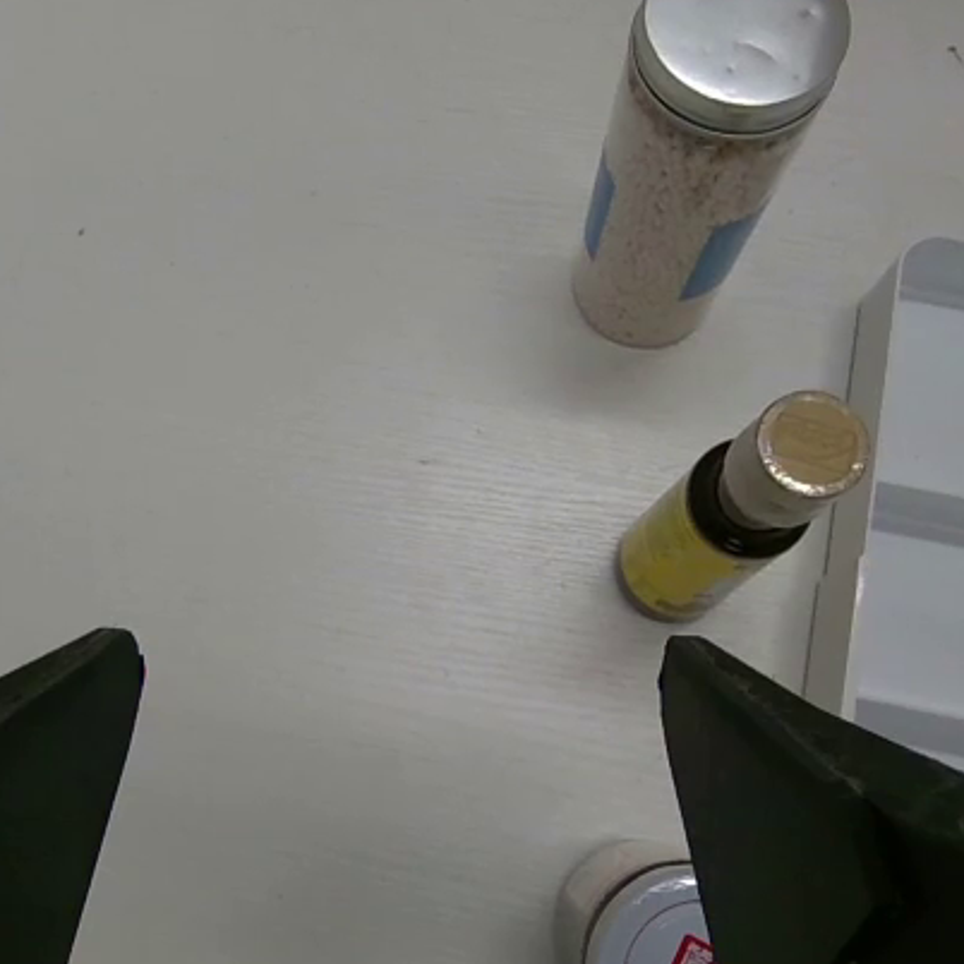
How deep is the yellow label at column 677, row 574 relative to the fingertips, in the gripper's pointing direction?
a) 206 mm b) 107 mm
b
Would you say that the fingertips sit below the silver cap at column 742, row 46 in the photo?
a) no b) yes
b
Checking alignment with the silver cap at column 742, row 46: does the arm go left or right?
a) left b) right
b
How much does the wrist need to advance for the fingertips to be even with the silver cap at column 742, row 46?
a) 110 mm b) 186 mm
b
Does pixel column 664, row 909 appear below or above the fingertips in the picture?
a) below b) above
a
